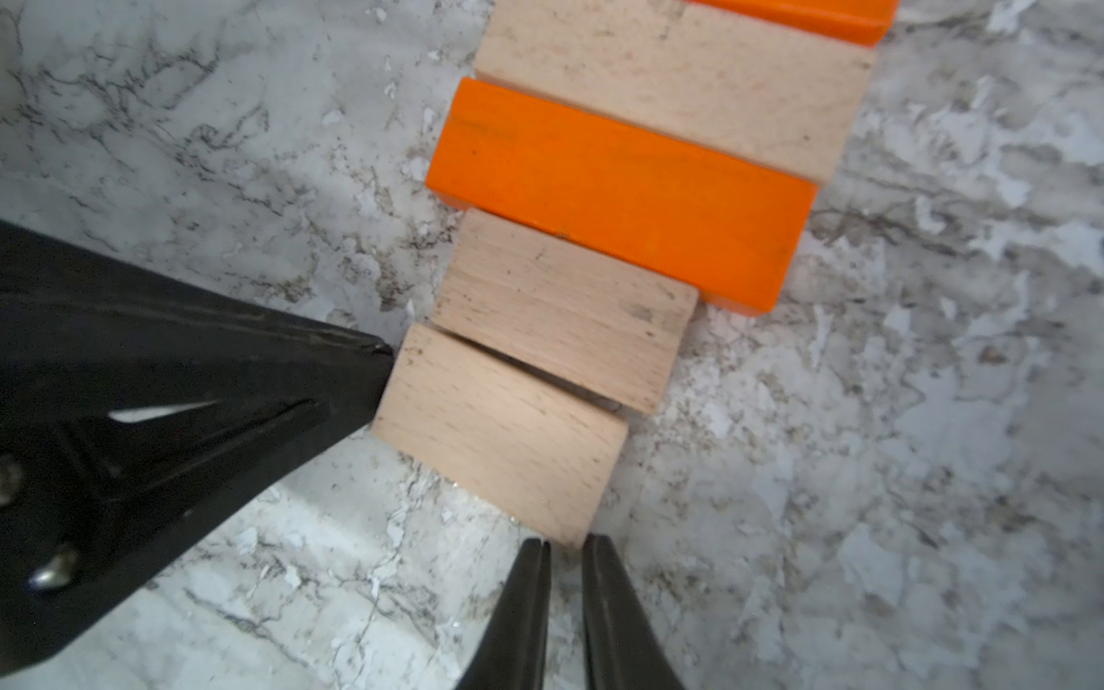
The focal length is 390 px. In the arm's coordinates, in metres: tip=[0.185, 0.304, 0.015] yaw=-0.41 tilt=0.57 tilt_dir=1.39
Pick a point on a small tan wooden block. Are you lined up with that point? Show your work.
Small tan wooden block: pixel (508, 434)
Where the gripper would land: (557, 554)
Gap right in the image ≈ -0.010 m
Gap up in the image ≈ 0.031 m
Image right, in the arm's axes = (cos(yaw), sin(yaw)) = (cos(-0.41), sin(-0.41)) = (0.917, -0.399)
Image up, in the arm's axes = (-sin(yaw), cos(yaw)) = (0.399, 0.917)
Move = gap right · image right + gap up · image up = -0.010 · (0.917, -0.399) + 0.031 · (0.399, 0.917) = (0.003, 0.032) m
Goal = tip + move = (0.185, 0.304) + (0.003, 0.032) = (0.188, 0.336) m
Length of the move = √(0.003² + 0.032²) = 0.032 m
Lined up (within 0.02 m)? 0.032 ≥ 0.02, so no
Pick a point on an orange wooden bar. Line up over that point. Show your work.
Orange wooden bar: pixel (646, 197)
Where the gripper would land: (557, 554)
Gap right in the image ≈ 0.022 m
Gap up in the image ≈ 0.082 m
Image right, in the arm's axes = (cos(yaw), sin(yaw)) = (cos(-0.41), sin(-0.41)) = (0.917, -0.399)
Image up, in the arm's axes = (-sin(yaw), cos(yaw)) = (0.399, 0.917)
Move = gap right · image right + gap up · image up = 0.022 · (0.917, -0.399) + 0.082 · (0.399, 0.917) = (0.053, 0.066) m
Goal = tip + move = (0.185, 0.304) + (0.053, 0.066) = (0.238, 0.370) m
Length of the move = √(0.053² + 0.066²) = 0.085 m
Lined up before the move (within 0.02 m)? 0.085 ≥ 0.02, so no
